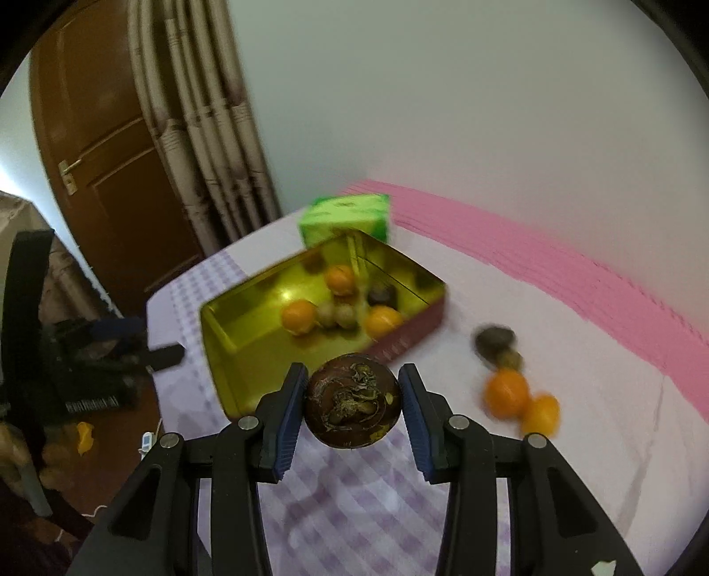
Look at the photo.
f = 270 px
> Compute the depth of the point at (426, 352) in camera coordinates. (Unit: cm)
25.9
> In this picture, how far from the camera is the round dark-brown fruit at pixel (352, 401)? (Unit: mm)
96
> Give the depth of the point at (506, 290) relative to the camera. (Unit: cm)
30.0
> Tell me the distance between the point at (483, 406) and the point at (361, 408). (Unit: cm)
16.4
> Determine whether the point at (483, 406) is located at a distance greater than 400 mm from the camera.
No
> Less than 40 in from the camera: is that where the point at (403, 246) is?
Yes
